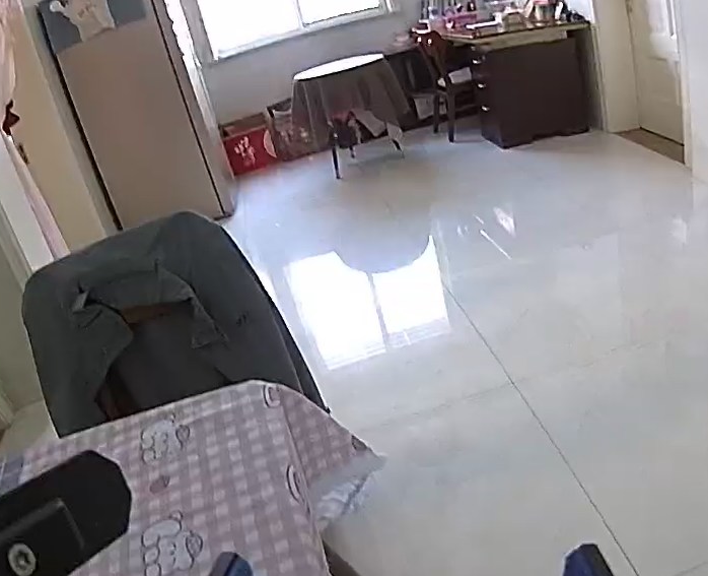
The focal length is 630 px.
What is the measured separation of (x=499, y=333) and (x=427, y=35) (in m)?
2.894

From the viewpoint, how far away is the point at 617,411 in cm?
153.0

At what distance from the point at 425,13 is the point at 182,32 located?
2098 millimetres

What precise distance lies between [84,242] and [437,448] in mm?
2586

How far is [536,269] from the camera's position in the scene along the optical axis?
233.4cm

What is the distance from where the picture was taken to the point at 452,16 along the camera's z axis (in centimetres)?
452.4

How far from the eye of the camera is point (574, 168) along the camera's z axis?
10.751 feet

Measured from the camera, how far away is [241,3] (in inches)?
181.55

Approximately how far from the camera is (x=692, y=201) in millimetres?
2608

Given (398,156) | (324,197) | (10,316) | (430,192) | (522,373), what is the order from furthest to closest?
(398,156)
(324,197)
(430,192)
(10,316)
(522,373)

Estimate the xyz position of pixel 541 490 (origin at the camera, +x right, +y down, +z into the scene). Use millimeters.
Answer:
(441, 467, 1367)

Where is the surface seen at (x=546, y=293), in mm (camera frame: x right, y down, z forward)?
(683, 6, 2167)

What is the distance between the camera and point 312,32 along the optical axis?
4.762 m

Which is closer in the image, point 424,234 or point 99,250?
point 99,250

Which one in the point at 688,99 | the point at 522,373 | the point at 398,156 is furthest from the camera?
the point at 398,156

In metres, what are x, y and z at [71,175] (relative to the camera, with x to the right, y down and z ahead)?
(-1.593, -0.690, 3.264)

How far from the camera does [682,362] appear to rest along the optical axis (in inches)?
64.38

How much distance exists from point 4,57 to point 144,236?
2.047 meters

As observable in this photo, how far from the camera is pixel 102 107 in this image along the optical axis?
3538 millimetres

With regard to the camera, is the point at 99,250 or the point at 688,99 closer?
the point at 99,250

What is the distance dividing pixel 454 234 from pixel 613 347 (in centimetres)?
115.0

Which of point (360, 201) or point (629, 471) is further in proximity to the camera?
point (360, 201)

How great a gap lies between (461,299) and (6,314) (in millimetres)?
1819
